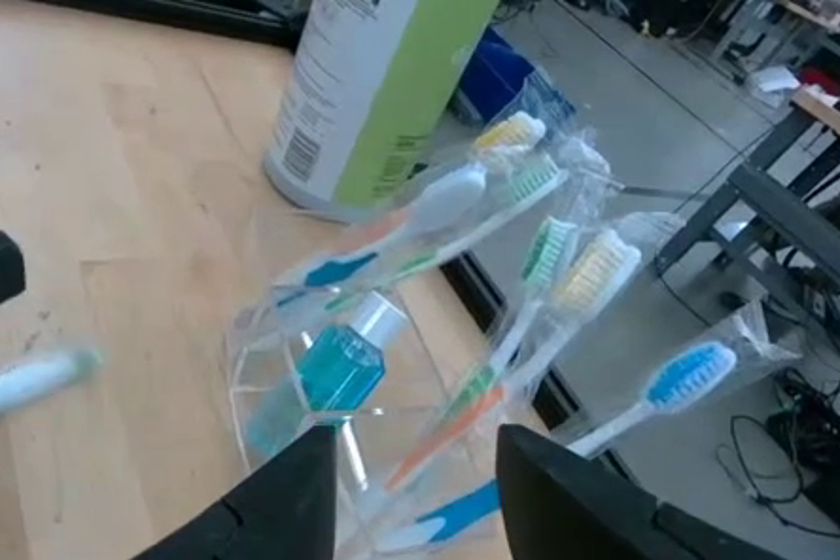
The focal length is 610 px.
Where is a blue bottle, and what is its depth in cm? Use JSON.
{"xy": [343, 369], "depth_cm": 27.6}
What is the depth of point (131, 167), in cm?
40.7
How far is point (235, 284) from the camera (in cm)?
37.3
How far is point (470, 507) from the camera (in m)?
0.231
